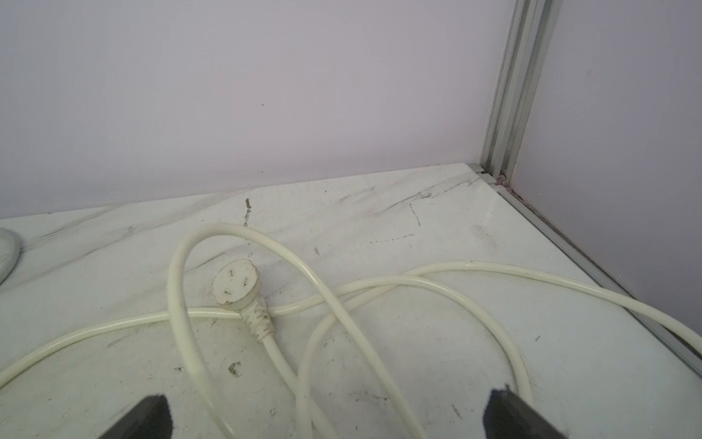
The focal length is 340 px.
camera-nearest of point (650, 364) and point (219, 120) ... point (650, 364)
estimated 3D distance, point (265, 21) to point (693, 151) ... 375 millimetres
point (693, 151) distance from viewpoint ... 272 millimetres
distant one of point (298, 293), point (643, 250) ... point (643, 250)
